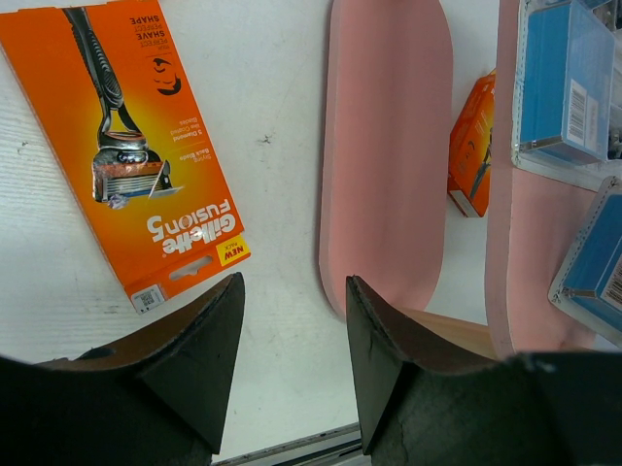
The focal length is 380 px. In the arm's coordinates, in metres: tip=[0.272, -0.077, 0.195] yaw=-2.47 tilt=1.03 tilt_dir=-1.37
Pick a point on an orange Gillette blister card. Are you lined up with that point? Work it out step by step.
Orange Gillette blister card: pixel (98, 68)
Spot straight below the gripper: (173, 257)
Offset right in the image: about -0.050 m
Offset up in the image: about 0.124 m
Image right, in the arm's axes = (cos(yaw), sin(yaw)) = (cos(-2.47), sin(-2.47)) = (-0.783, -0.622)
Image up, in the arm's axes = (-sin(yaw), cos(yaw)) = (0.622, -0.783)
Move = offset right * image right + offset up * image up = -0.050 * (-0.783, -0.622) + 0.124 * (0.622, -0.783) = (0.116, -0.066) m
Target = tip + move = (0.272, -0.077) + (0.116, -0.066) = (0.388, -0.143) m
Distance to move = sqrt(0.116^2 + (-0.066)^2) = 0.133 m
Lined up (within 0.02 m)? 0.133 >= 0.02, so no
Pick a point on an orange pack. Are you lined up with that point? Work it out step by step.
Orange pack: pixel (471, 133)
Spot straight below the gripper: (173, 257)
Offset right in the image: about 0.381 m
Offset up in the image: about 0.150 m
Image right, in the arm's axes = (cos(yaw), sin(yaw)) = (cos(-2.47), sin(-2.47)) = (-0.783, -0.622)
Image up, in the arm's axes = (-sin(yaw), cos(yaw)) = (0.622, -0.783)
Move = offset right * image right + offset up * image up = 0.381 * (-0.783, -0.622) + 0.150 * (0.622, -0.783) = (-0.205, -0.354) m
Target = tip + move = (0.272, -0.077) + (-0.205, -0.354) = (0.067, -0.431) m
Distance to move = sqrt((-0.205)^2 + (-0.354)^2) = 0.409 m
Lined up (within 0.02 m)? 0.409 >= 0.02, so no
